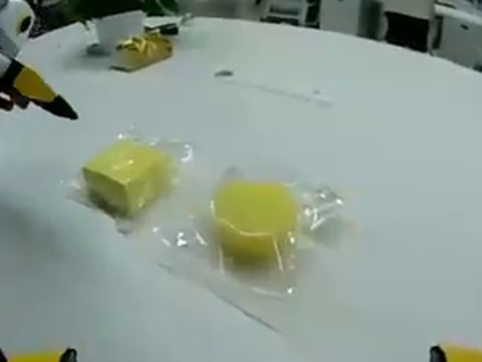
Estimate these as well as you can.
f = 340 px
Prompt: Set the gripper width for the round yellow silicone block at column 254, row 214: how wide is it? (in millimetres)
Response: 70 millimeters

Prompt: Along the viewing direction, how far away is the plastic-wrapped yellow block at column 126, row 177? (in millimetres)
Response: 333 millimeters

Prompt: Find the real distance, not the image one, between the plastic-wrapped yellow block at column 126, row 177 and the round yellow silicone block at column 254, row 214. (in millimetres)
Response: 143 millimeters

